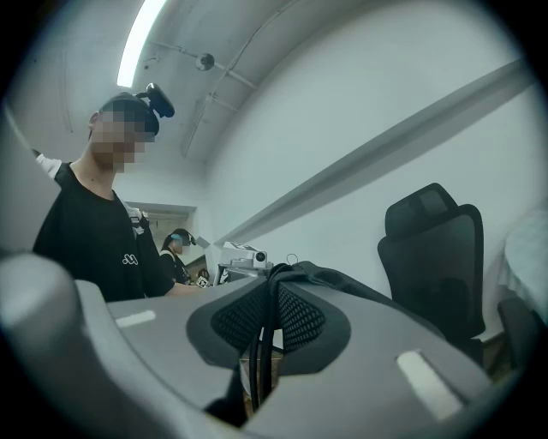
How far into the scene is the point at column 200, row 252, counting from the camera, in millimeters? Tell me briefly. The depth of the point at column 200, row 252 is 2722mm.
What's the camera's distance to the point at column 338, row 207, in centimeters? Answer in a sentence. The camera is separated from the point at column 338, row 207 by 78.8cm.
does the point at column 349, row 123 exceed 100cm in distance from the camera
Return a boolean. false
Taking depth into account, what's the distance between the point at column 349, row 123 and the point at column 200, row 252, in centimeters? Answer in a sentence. The distance from the point at column 349, row 123 to the point at column 200, row 252 is 332.9cm.
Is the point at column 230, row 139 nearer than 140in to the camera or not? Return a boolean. true
